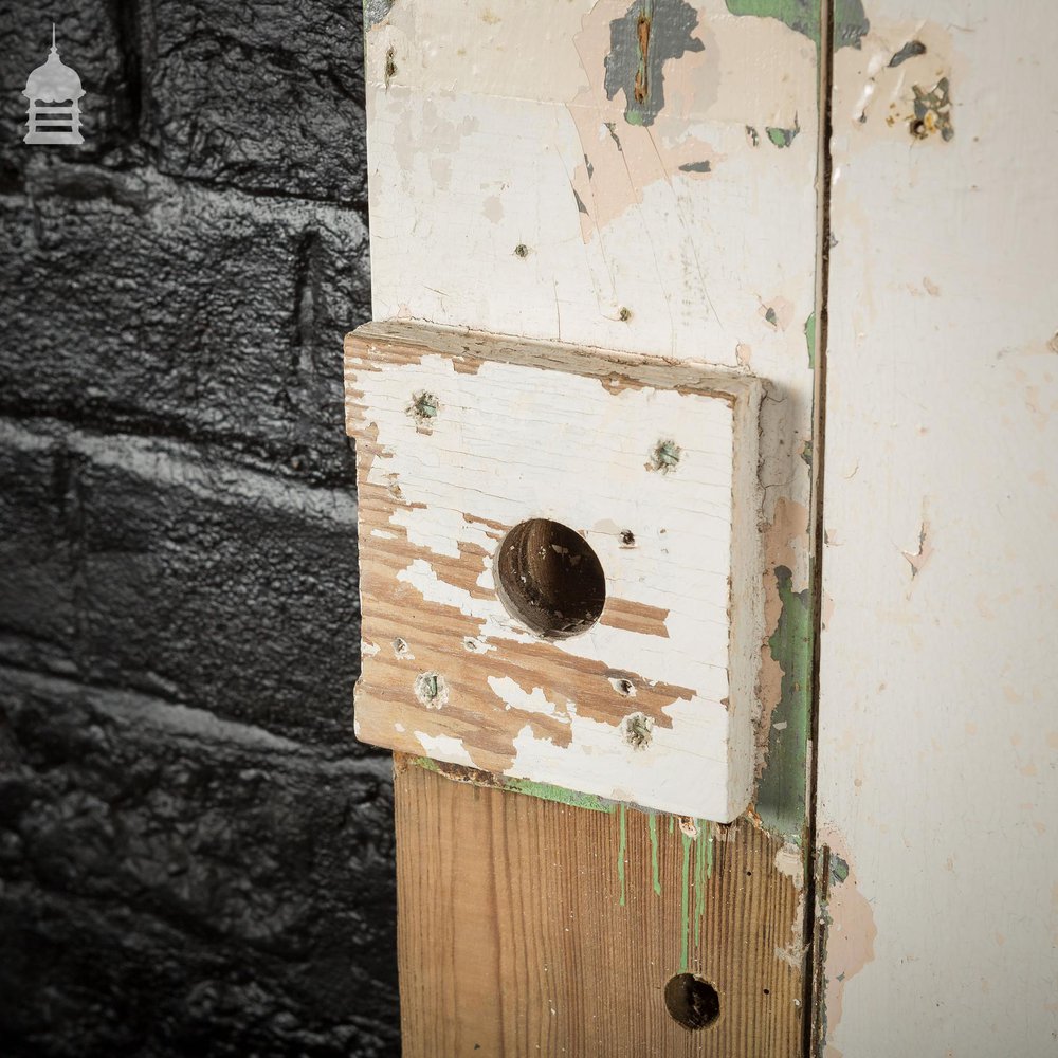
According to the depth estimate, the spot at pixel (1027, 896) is 574 mm from the camera.
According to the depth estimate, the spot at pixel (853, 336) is 551 mm from the camera.
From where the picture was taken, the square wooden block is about 617 mm away.
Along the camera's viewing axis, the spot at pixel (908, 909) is 591 mm out.
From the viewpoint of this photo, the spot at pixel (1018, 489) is 543 mm away.
